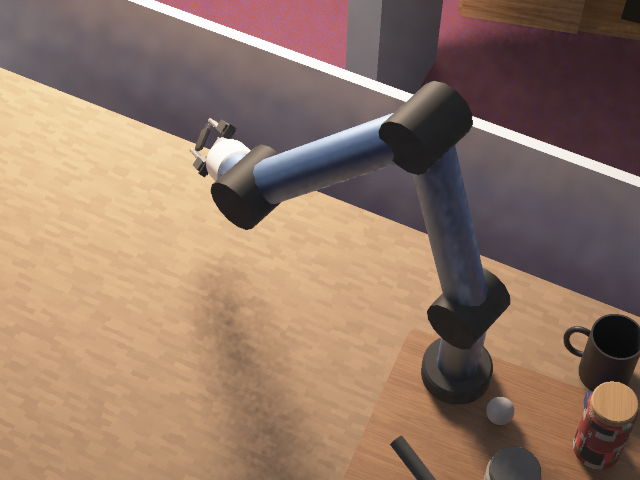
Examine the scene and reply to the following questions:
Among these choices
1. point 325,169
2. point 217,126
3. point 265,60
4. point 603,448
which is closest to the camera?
point 325,169

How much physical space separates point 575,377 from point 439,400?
220 millimetres

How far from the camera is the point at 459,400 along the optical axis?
6.697ft

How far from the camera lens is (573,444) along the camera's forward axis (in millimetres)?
2007

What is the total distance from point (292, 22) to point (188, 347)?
5.161ft

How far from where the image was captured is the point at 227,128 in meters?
2.06

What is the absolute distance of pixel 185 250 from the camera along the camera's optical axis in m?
2.22

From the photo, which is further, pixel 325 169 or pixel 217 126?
pixel 217 126

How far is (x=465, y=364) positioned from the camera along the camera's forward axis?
2.00m

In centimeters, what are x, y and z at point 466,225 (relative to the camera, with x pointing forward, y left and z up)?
(179.6, -19.8, 2.0)

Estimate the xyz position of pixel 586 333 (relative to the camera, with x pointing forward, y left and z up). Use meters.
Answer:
(2.026, -0.407, -0.143)

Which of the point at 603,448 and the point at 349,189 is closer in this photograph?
the point at 603,448

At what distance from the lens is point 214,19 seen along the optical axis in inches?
137.52

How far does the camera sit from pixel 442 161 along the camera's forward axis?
1.71 metres

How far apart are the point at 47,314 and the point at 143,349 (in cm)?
17.2

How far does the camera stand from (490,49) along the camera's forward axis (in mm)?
3443

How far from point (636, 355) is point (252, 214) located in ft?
2.04
